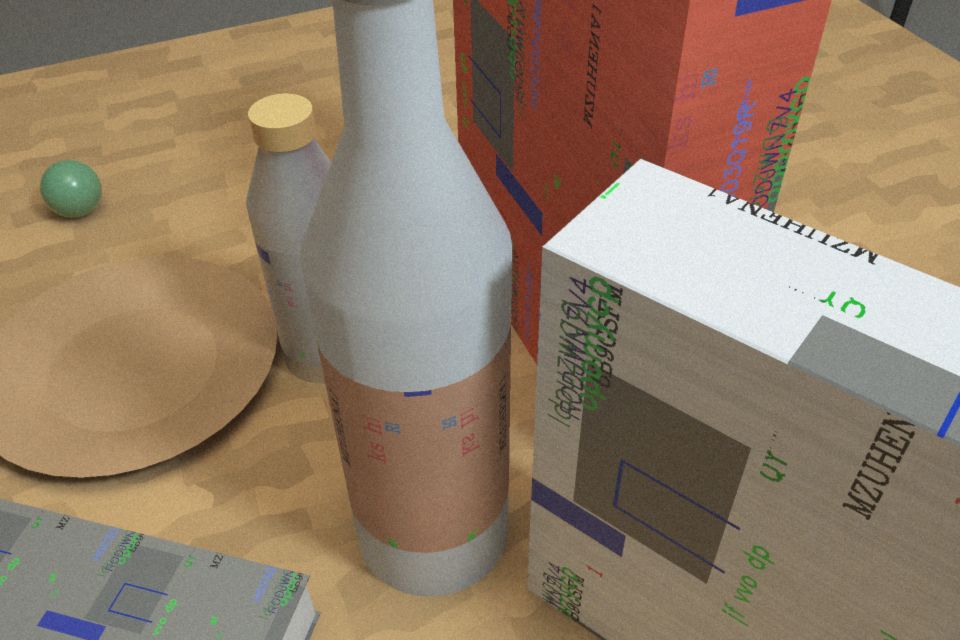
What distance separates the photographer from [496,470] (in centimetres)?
38.6

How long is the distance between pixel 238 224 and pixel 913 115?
528 mm

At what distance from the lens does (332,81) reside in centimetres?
76.4

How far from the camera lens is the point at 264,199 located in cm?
44.0

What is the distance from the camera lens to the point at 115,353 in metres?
0.539

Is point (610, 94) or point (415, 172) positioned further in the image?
point (610, 94)

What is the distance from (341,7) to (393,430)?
0.513ft

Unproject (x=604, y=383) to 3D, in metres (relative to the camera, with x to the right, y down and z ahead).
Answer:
(0.041, 0.021, 0.299)

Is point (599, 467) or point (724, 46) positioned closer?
point (724, 46)

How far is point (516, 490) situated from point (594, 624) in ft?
0.283

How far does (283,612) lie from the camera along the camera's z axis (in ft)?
1.268

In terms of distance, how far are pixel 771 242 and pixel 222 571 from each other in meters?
0.275

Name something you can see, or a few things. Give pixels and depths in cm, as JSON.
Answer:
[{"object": "plate", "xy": [130, 365], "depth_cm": 53.2}]

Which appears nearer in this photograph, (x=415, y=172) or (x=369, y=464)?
(x=415, y=172)

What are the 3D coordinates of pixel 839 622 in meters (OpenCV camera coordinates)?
(0.117, 0.099, 0.294)

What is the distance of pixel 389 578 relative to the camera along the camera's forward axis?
0.427 meters

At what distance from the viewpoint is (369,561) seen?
43.2 cm

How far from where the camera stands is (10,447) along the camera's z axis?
1.569ft
